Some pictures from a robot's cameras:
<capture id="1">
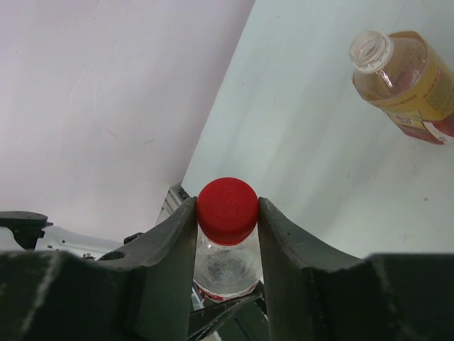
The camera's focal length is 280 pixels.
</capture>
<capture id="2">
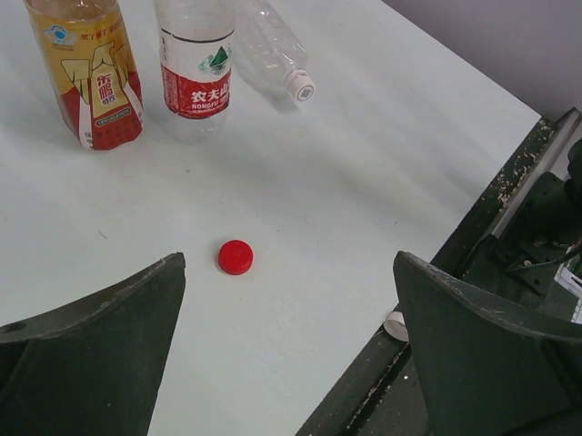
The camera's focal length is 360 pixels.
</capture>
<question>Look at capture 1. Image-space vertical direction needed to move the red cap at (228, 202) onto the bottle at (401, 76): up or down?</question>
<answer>up</answer>
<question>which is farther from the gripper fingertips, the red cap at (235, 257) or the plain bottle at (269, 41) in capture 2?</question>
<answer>plain bottle</answer>
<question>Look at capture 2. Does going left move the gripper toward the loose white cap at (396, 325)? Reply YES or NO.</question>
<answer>NO</answer>
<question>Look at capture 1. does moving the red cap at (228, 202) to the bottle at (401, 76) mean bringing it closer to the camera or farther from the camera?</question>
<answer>farther</answer>
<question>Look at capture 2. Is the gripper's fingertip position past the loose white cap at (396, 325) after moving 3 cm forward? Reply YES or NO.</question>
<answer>NO</answer>
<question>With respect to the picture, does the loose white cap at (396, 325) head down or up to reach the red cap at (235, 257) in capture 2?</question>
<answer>up</answer>
